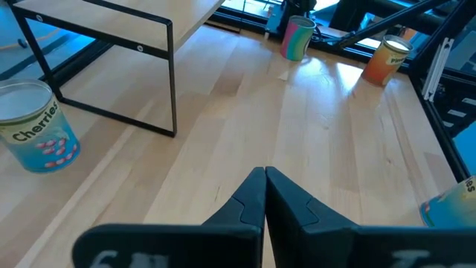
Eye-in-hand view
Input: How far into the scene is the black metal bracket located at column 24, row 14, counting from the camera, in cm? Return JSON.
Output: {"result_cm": 28.8}
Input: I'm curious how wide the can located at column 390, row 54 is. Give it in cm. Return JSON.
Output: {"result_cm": 6.4}
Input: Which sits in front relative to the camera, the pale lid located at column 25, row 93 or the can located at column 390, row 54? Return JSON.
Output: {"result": "pale lid"}
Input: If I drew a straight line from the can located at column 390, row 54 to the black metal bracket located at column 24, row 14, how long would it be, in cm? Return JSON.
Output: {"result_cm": 66.3}
